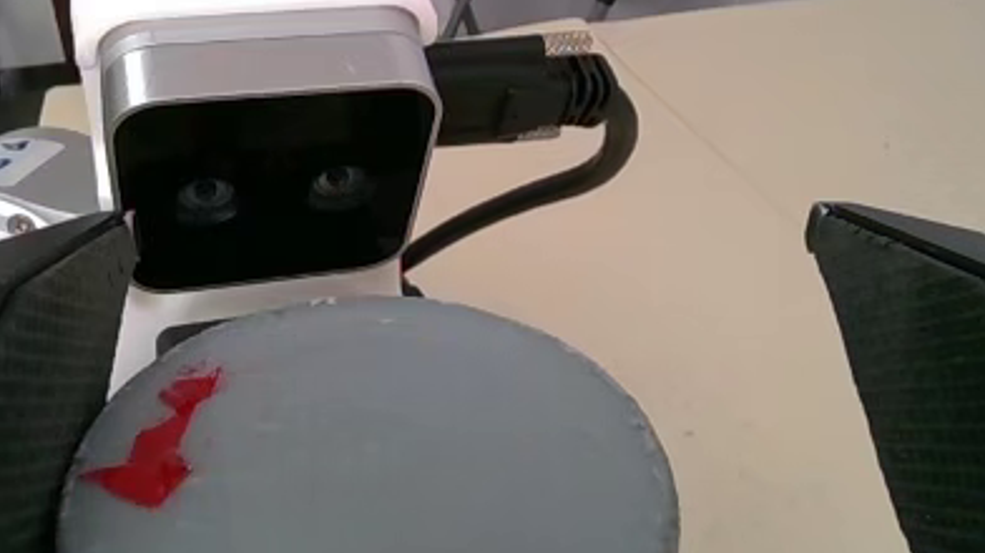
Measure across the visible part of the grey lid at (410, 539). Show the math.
True size ≈ 4.6 cm
Opposite edges: (61, 539), (677, 539)
Apparent size = 677 - 61 = 616 px
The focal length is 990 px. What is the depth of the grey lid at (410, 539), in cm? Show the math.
Depth = focal length × true size / apparent size = 990 × 4.6 / 616 = 7.4 cm
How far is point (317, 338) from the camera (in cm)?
8.6
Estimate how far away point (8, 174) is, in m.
0.235
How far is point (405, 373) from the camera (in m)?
0.081
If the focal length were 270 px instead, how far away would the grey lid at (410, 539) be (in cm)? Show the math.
Depth = focal length × true size / apparent size = 270 × 4.6 / 616 = 2.0 cm
